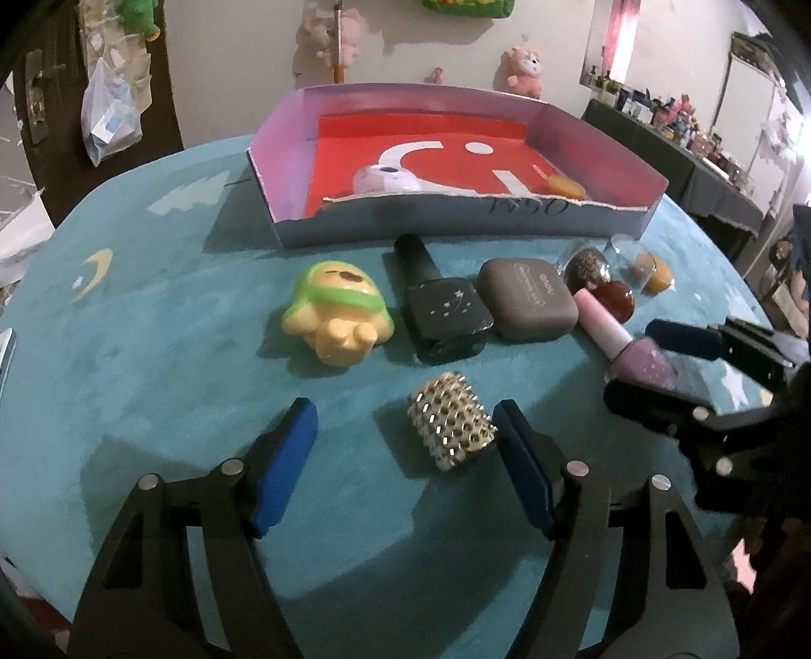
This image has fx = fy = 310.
- How wide does the hand have to open to take the gold studded metal block in centimetres?
= 2.3
- Report the depth value at the box at (623, 188). (Unit: centimetres)
= 23.3
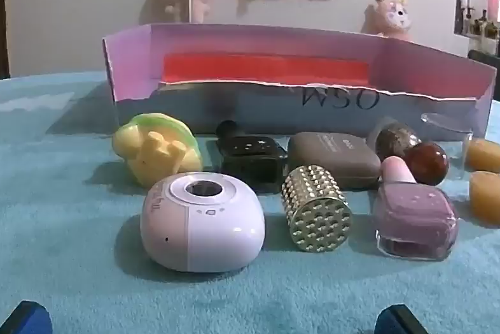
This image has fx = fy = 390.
- How wide does the hand have to open to take the studded gold cylinder in centimetres?
= 2.4
- Report the depth value at the brown case. (Unit: centimetres)
= 19.5
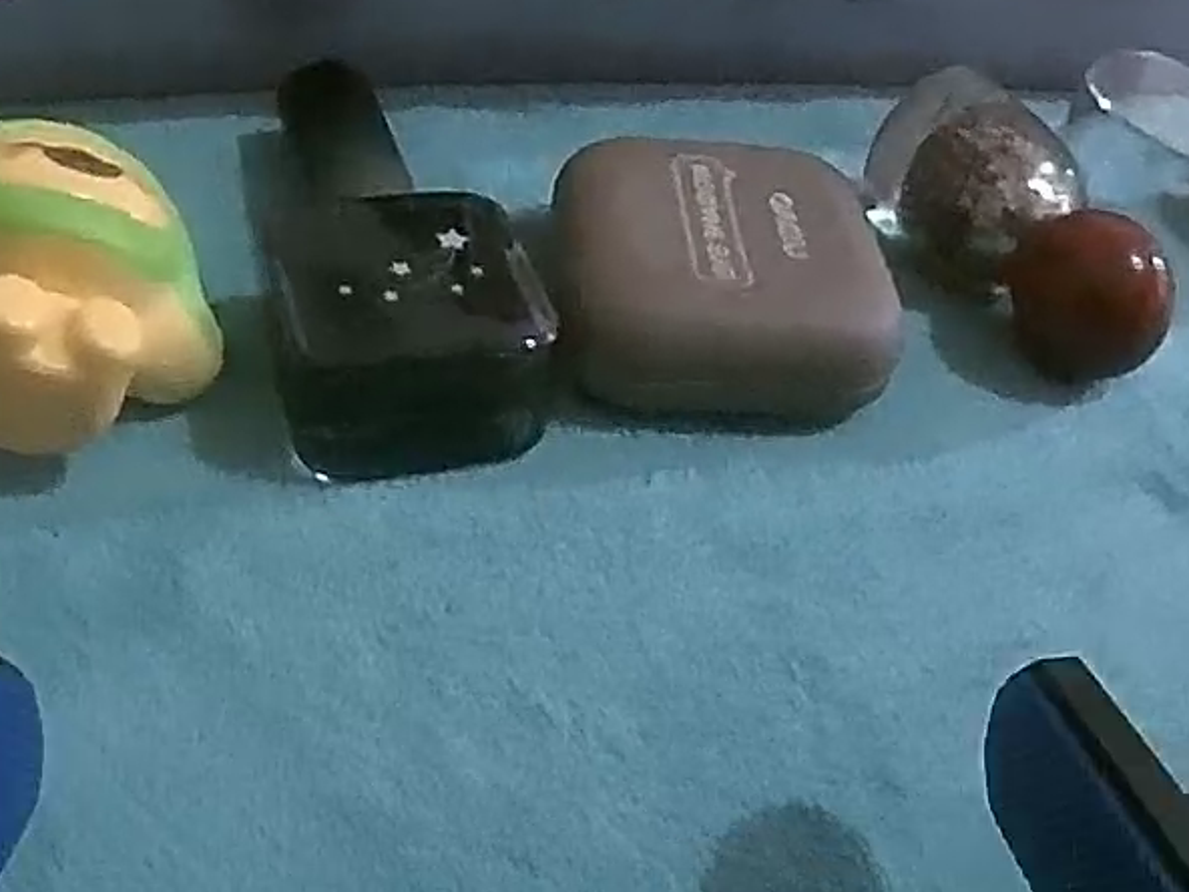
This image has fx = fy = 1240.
- How wide does the hand have to open to take the black bottle in centimetres?
= 3.3
- Report the depth value at the grey case at (722, 280). (Unit: centimetres)
= 16.5
